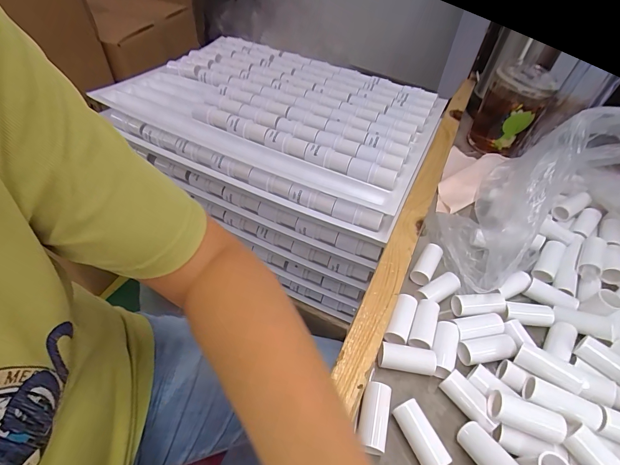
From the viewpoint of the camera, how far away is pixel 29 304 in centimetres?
18.9

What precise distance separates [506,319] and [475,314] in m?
0.028

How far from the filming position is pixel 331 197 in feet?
1.261

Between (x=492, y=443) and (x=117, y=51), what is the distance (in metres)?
1.049

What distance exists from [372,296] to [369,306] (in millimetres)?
11

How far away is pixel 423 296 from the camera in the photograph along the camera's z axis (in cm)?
32.2

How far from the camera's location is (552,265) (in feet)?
1.187

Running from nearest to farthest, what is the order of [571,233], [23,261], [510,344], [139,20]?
1. [23,261]
2. [510,344]
3. [571,233]
4. [139,20]

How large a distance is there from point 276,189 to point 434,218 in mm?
194

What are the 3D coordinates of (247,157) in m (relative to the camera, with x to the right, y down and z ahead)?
(-0.079, -0.095, 0.415)

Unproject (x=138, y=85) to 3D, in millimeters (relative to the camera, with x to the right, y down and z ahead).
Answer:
(-271, -233, 521)

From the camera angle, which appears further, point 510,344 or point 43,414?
point 510,344

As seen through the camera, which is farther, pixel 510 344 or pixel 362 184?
pixel 362 184

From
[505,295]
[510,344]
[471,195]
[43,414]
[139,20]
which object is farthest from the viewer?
[139,20]

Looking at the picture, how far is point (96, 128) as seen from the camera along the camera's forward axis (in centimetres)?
20.2

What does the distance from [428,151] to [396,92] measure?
123 mm

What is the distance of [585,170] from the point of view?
1.315 feet

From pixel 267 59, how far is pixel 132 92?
226mm

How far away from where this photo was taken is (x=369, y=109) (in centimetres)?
47.9

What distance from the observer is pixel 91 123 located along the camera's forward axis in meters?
0.199

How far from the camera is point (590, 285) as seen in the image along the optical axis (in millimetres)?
347

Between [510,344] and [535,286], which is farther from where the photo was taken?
[535,286]

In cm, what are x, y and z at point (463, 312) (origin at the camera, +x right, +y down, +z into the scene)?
(14.7, 7.6, 31.6)
